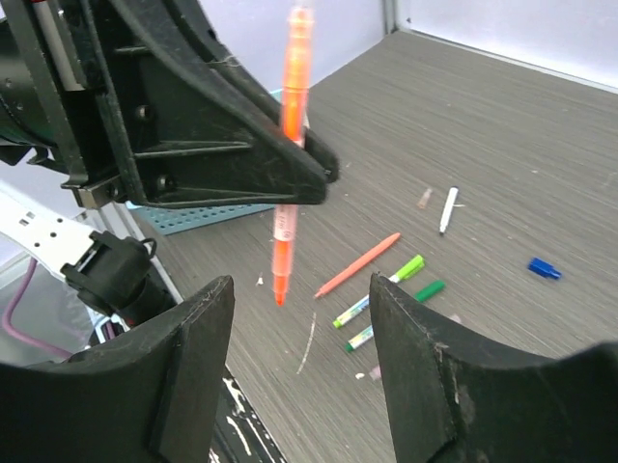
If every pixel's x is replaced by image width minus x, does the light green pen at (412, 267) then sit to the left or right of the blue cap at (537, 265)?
Right
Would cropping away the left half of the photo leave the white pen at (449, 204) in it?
Yes
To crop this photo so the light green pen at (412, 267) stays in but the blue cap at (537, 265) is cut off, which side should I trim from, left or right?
Right
